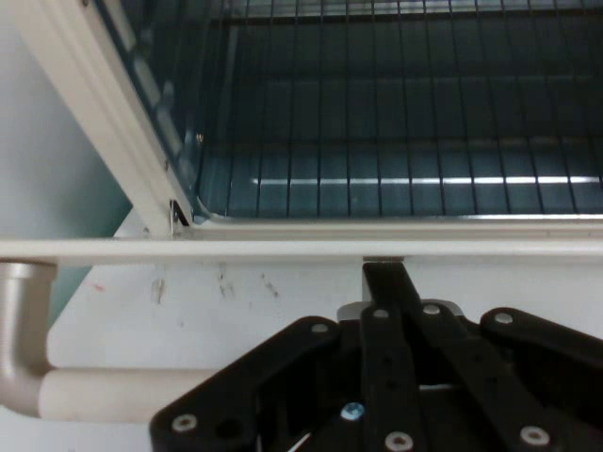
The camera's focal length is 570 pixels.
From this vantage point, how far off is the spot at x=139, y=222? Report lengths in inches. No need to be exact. About 19 in
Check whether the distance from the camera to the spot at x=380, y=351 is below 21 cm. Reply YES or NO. YES
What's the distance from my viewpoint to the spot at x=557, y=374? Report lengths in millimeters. About 134 mm
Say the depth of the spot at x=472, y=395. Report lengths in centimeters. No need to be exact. About 11 cm
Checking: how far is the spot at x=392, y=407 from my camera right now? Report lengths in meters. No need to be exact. About 0.10 m
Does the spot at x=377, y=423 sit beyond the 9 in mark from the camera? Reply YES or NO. NO
